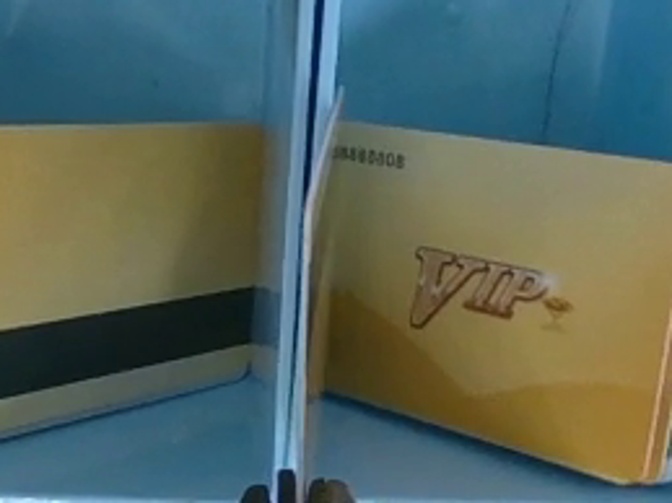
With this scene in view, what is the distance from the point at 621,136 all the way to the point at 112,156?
0.352ft

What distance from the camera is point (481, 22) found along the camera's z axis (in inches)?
9.71

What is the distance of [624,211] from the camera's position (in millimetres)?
198

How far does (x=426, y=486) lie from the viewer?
197 mm

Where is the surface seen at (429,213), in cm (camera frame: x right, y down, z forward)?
(1.8, -0.7, 21.9)

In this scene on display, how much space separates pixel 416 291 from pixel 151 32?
8.0 cm

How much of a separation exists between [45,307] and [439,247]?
0.075m

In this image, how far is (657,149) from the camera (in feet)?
0.733

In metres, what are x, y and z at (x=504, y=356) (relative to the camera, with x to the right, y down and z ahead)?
(0.031, 0.020, 0.210)

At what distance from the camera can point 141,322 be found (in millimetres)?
208

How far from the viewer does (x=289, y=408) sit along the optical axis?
0.186 m

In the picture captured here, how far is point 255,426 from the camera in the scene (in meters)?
0.210

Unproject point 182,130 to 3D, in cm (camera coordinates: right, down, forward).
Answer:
(-2.8, -2.2, 20.9)

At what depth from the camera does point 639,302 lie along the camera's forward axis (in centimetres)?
19.6

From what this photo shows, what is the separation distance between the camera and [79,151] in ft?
0.638
